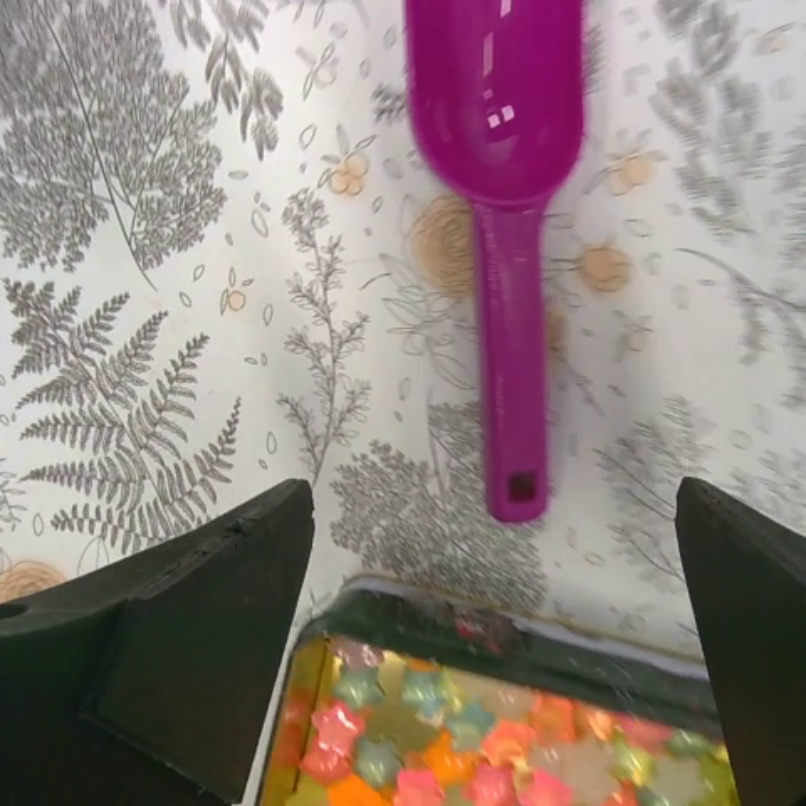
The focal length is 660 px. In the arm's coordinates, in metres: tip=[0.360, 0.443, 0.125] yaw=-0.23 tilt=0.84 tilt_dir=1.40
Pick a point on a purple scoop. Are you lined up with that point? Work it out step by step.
Purple scoop: at (494, 62)
Spot straight below the gripper: (514, 456)
Error right in the picture ≈ -0.007 m
Error up in the picture ≈ 0.140 m
Picture right, in the arm's axes = (cos(yaw), sin(yaw)) = (cos(-0.23), sin(-0.23)) = (0.974, -0.228)
Picture up, in the arm's axes = (-sin(yaw), cos(yaw)) = (0.228, 0.974)
Move = error right × picture right + error up × picture up = -0.007 × (0.974, -0.228) + 0.140 × (0.228, 0.974) = (0.025, 0.138) m
Target = tip + move = (0.360, 0.443) + (0.025, 0.138) = (0.385, 0.581) m
Length of the move = √(0.025² + 0.138²) = 0.140 m
Lined up (within 0.02 m)? 0.140 ≥ 0.02, so no
